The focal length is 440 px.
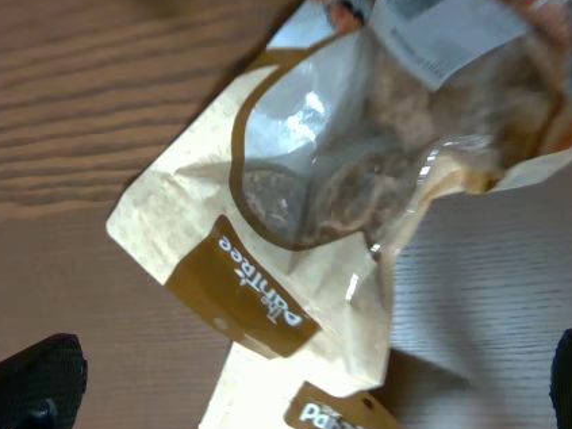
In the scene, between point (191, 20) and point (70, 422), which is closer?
point (70, 422)

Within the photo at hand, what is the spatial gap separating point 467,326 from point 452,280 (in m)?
0.029

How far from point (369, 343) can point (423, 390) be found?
0.270 feet

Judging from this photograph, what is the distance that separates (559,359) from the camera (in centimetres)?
8.1

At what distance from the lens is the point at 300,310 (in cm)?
19.2

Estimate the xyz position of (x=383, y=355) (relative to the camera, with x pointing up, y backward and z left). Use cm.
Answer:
(-6.4, -20.2, -4.5)

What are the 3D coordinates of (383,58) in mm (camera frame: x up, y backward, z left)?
(61, -170, -38)

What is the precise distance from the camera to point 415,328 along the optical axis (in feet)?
0.771

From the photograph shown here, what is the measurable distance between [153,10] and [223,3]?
3.2 centimetres

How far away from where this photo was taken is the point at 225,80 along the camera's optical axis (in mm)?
200

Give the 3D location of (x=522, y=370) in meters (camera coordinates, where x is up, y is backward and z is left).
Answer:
(-0.084, -0.236, -0.128)

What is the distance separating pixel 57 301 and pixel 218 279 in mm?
112

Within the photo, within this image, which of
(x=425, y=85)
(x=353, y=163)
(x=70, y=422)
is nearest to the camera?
(x=70, y=422)

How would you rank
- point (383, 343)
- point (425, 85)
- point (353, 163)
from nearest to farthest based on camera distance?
point (425, 85)
point (353, 163)
point (383, 343)

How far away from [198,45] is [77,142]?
81 mm

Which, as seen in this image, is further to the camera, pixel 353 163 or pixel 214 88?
pixel 214 88

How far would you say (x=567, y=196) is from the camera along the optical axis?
0.199 metres

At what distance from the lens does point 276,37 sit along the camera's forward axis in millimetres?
181

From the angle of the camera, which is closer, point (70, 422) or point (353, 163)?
point (70, 422)

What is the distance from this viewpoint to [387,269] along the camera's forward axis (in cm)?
19.5

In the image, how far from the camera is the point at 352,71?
0.181 m

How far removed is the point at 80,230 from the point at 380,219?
0.545ft

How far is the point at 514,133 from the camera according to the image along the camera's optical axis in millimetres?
138
